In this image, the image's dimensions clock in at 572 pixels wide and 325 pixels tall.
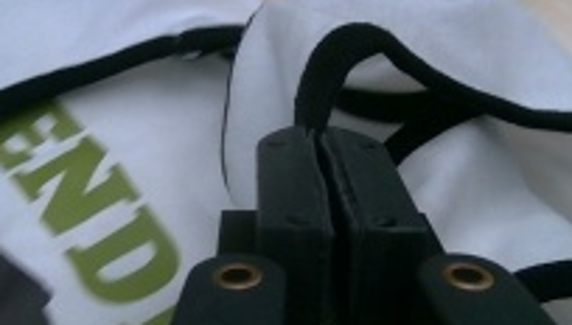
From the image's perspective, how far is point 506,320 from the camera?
0.211ft

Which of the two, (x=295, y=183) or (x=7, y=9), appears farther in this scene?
(x=7, y=9)

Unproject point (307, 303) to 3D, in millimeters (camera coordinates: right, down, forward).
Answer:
(3, 18, 77)

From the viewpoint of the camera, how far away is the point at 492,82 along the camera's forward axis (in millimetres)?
175

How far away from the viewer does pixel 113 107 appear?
172 mm

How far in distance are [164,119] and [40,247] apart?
0.049 metres

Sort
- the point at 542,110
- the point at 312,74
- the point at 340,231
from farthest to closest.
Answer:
1. the point at 542,110
2. the point at 312,74
3. the point at 340,231

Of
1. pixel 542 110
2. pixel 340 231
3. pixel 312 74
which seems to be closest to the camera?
pixel 340 231

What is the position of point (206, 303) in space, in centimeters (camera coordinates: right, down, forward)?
(-0.9, 1.5, 6.5)

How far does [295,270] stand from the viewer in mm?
77

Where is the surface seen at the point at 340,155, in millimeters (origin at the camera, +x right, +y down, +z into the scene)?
(8, -1, 96)

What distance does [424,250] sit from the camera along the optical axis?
0.254ft

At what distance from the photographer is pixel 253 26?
17.6 cm

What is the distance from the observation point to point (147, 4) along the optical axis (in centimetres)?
18.5

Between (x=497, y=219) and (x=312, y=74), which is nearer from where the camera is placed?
(x=312, y=74)

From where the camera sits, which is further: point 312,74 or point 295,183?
point 312,74

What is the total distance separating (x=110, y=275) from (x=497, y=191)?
107 millimetres

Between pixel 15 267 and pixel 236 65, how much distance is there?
3.09 inches

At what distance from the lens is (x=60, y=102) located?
0.561ft

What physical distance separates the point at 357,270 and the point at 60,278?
0.094 m

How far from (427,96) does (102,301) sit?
4.15 inches

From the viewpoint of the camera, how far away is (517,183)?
178mm

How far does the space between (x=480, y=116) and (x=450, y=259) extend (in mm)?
112
